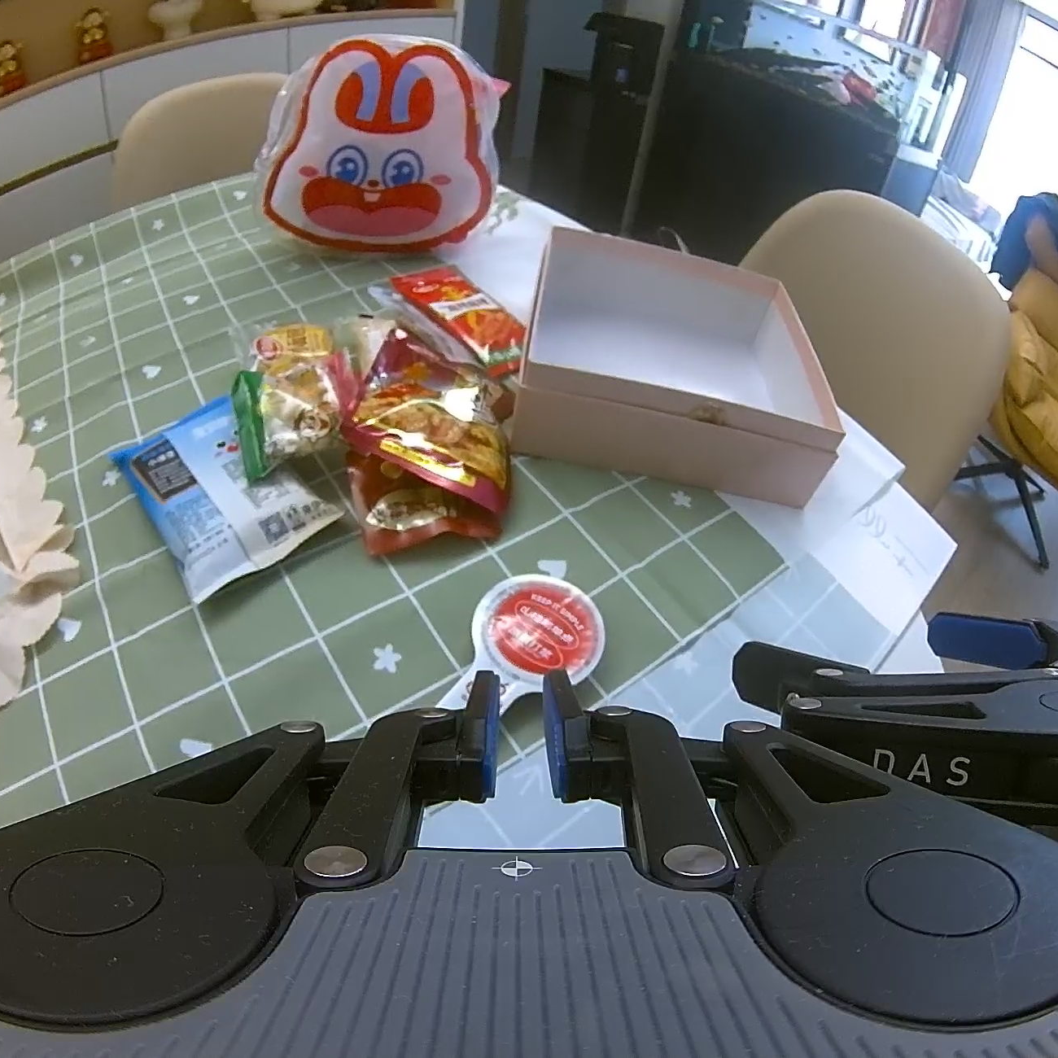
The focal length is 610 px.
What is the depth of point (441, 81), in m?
0.40
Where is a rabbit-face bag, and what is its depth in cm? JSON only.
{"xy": [378, 143], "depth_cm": 42.5}
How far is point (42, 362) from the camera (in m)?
0.39
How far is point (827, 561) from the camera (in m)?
0.35
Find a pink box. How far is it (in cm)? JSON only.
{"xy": [675, 424], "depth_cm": 33.3}
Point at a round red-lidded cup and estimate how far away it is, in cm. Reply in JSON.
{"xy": [537, 627], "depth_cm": 28.3}
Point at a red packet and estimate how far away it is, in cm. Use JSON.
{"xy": [464, 314], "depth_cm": 44.1}
